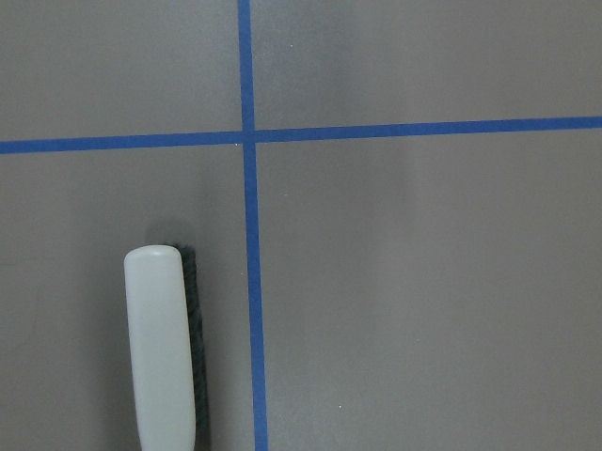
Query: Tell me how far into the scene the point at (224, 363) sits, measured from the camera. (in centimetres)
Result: 33.5 cm
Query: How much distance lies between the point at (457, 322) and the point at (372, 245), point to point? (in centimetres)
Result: 9.0 cm
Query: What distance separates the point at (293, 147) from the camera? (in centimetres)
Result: 34.7 cm
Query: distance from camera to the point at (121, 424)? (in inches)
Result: 13.0 in
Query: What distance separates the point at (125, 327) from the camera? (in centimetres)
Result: 33.5 cm
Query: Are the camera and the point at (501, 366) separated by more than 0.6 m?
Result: no
